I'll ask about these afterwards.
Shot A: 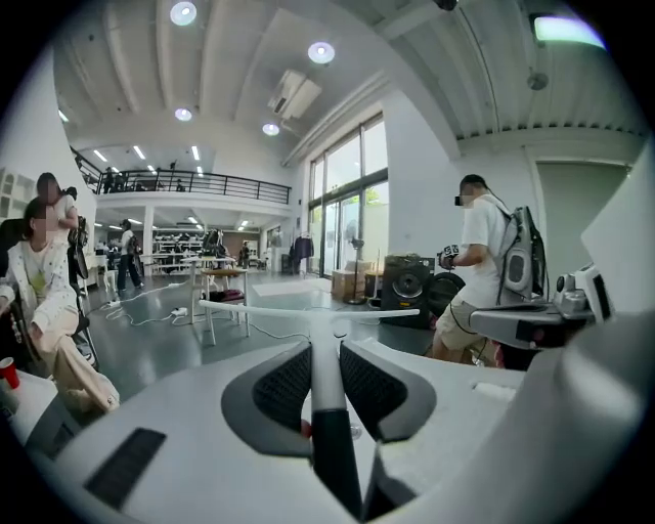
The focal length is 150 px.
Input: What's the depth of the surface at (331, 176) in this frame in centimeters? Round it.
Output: 418 cm
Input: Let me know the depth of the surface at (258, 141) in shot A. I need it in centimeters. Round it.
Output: 440 cm
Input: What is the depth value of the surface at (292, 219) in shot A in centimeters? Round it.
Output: 544 cm
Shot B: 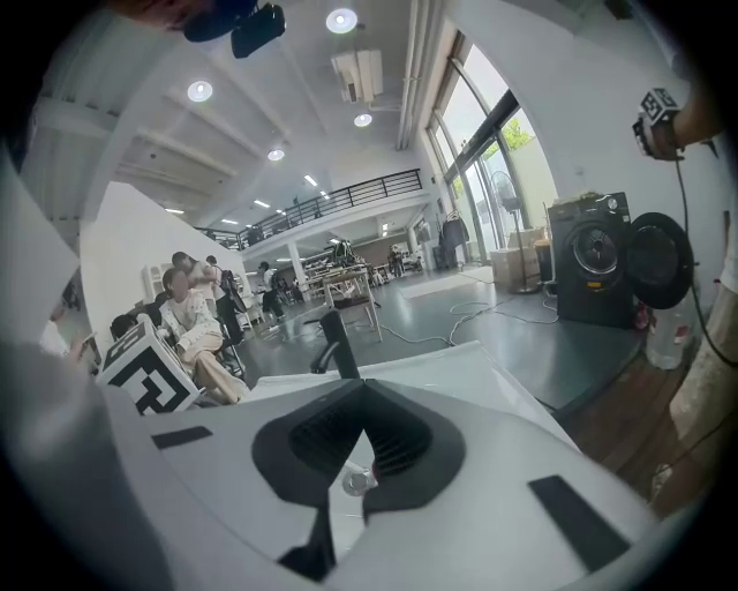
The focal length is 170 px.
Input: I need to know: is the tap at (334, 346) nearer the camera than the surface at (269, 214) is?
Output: Yes
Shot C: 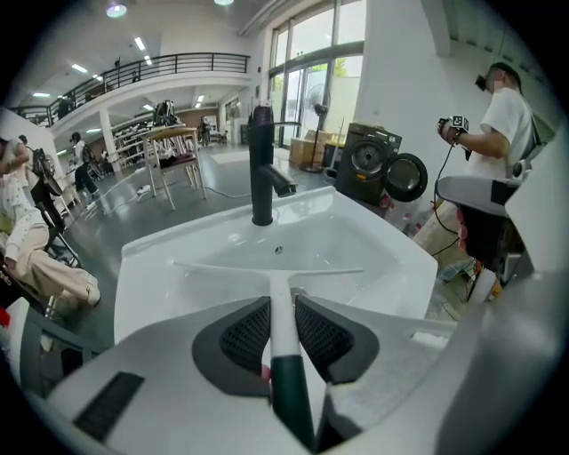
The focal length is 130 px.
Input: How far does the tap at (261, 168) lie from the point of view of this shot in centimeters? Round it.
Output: 20 cm
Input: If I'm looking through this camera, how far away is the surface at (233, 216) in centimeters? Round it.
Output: 28 cm
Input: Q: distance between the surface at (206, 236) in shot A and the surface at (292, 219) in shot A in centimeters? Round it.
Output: 395 cm
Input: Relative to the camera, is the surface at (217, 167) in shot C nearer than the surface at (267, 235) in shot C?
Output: No
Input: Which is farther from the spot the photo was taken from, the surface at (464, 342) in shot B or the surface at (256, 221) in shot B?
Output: The surface at (256, 221) in shot B
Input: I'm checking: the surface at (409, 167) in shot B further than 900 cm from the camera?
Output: No
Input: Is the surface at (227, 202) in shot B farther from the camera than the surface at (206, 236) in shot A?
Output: Yes
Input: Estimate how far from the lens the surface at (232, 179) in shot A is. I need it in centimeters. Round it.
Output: 434 cm
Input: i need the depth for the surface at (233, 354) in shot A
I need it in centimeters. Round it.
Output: 105 cm
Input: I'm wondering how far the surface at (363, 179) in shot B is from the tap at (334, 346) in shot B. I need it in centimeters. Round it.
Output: 600 cm
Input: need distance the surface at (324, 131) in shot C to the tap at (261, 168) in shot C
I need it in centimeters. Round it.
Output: 323 cm
